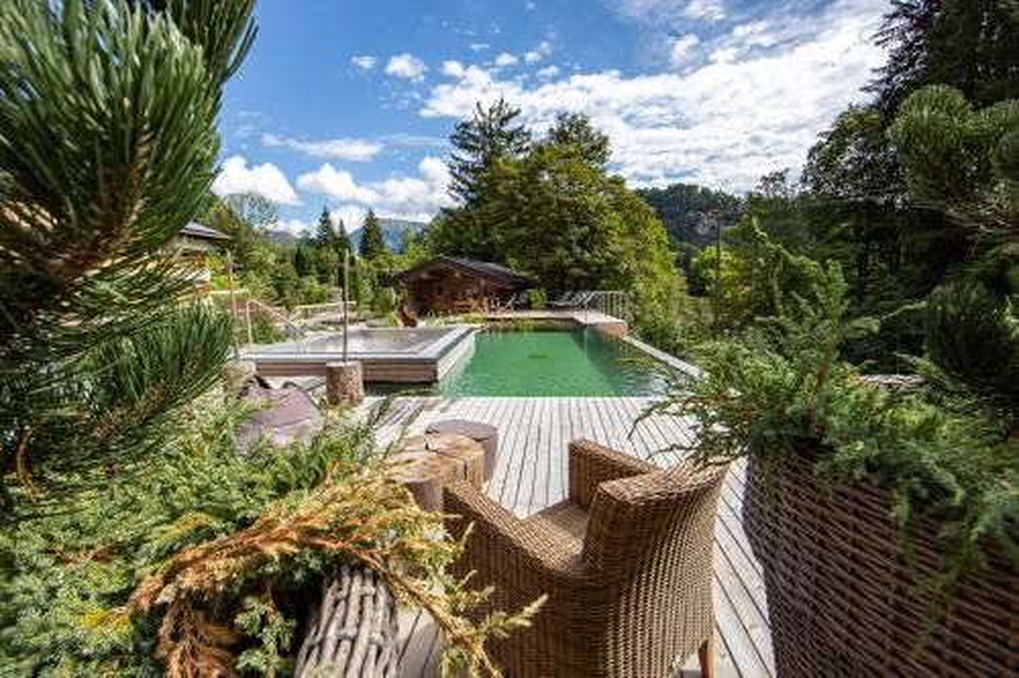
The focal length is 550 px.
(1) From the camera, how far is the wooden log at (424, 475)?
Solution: about 2748 mm
